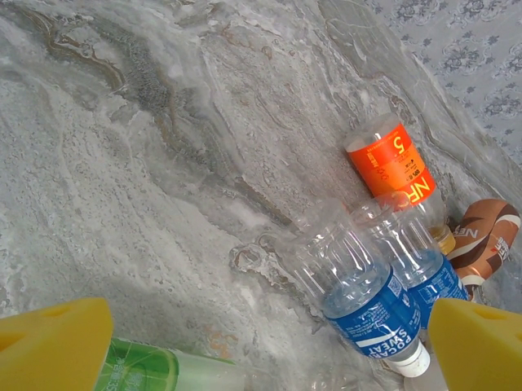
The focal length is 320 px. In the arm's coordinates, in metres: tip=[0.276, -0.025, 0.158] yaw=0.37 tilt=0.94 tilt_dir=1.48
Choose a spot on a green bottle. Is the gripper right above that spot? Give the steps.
Green bottle: at (154, 366)
Spot straight below the gripper: (155, 316)
Offset right in the image ~ -0.009 m
Offset up in the image ~ -0.023 m
Image right, in the arm's axes = (cos(yaw), sin(yaw)) = (cos(0.37), sin(0.37)) = (0.932, 0.362)
Image up, in the arm's axes = (-sin(yaw), cos(yaw)) = (-0.362, 0.932)
Move = offset right * image right + offset up * image up = -0.009 * (0.932, 0.362) + (-0.023) * (-0.362, 0.932) = (0.000, -0.025) m
Target = tip + move = (0.276, -0.025) + (0.000, -0.025) = (0.276, -0.050) m
Distance to move = sqrt(0.000**2 + (-0.025)**2) = 0.025 m
Lined up (within 0.02 m)? 0.025 >= 0.02, so no
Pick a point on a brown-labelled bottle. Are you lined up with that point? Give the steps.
Brown-labelled bottle: at (484, 239)
Spot straight below the gripper: (155, 316)
Offset right in the image ~ 0.335 m
Offset up in the image ~ 0.081 m
Image right, in the arm's axes = (cos(yaw), sin(yaw)) = (cos(0.37), sin(0.37)) = (0.932, 0.362)
Image up, in the arm's axes = (-sin(yaw), cos(yaw)) = (-0.362, 0.932)
Move = offset right * image right + offset up * image up = 0.335 * (0.932, 0.362) + 0.081 * (-0.362, 0.932) = (0.283, 0.197) m
Target = tip + move = (0.276, -0.025) + (0.283, 0.197) = (0.559, 0.172) m
Distance to move = sqrt(0.283**2 + 0.197**2) = 0.345 m
Lined up (within 0.02 m)? 0.345 >= 0.02, so no
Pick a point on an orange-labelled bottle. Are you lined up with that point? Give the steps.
Orange-labelled bottle: at (395, 168)
Spot straight below the gripper: (155, 316)
Offset right in the image ~ 0.195 m
Offset up in the image ~ 0.133 m
Image right, in the arm's axes = (cos(yaw), sin(yaw)) = (cos(0.37), sin(0.37)) = (0.932, 0.362)
Image up, in the arm's axes = (-sin(yaw), cos(yaw)) = (-0.362, 0.932)
Move = offset right * image right + offset up * image up = 0.195 * (0.932, 0.362) + 0.133 * (-0.362, 0.932) = (0.134, 0.195) m
Target = tip + move = (0.276, -0.025) + (0.134, 0.195) = (0.410, 0.170) m
Distance to move = sqrt(0.134**2 + 0.195**2) = 0.237 m
Lined up (within 0.02 m)? 0.237 >= 0.02, so no
